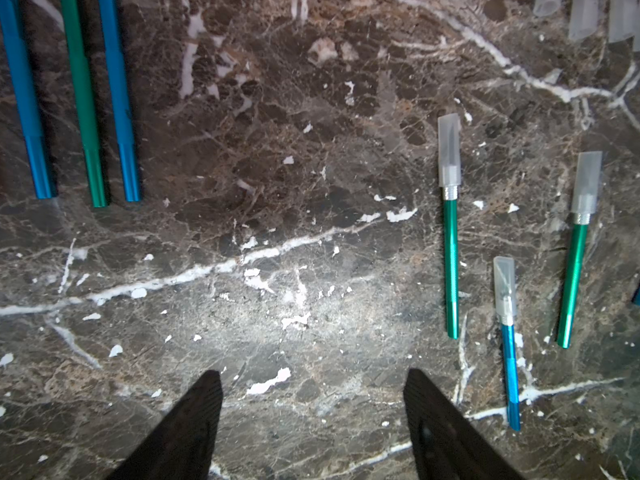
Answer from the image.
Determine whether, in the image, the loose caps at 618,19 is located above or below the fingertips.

above

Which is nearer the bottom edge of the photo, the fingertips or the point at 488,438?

the point at 488,438

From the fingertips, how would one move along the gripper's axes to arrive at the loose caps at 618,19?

right: 20 centimeters, up: 12 centimeters, forward: 15 centimeters

